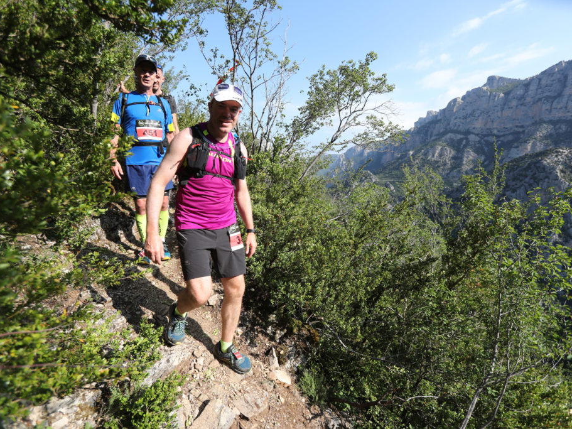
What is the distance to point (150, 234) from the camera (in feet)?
6.98

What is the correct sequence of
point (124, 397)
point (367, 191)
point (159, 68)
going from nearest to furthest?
point (124, 397)
point (159, 68)
point (367, 191)

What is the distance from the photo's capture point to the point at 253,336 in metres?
4.25

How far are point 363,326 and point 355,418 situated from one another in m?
1.63

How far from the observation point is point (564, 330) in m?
3.82

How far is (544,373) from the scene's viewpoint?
14.5 feet

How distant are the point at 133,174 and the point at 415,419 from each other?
6347 mm

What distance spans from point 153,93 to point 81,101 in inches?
89.3

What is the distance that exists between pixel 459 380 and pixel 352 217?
13.0ft

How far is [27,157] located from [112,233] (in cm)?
397

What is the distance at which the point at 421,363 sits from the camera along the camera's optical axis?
4723 millimetres

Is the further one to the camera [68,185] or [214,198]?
[214,198]

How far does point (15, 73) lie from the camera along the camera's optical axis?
1.64 meters

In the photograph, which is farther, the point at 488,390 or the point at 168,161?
the point at 488,390

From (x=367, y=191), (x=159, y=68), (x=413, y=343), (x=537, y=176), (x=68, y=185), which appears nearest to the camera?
(x=68, y=185)

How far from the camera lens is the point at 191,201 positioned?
2557 millimetres

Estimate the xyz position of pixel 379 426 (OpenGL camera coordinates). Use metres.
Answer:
(1.55, -3.49, -4.22)

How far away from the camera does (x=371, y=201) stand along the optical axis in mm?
6393

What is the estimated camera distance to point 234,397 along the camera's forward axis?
3.09 meters

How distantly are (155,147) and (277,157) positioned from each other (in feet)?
7.39

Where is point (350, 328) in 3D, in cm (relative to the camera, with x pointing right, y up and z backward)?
(117, -204, -460)

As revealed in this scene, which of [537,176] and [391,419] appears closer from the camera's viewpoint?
[391,419]

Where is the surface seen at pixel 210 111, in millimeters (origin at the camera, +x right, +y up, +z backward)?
(-741, 1020, -2571)
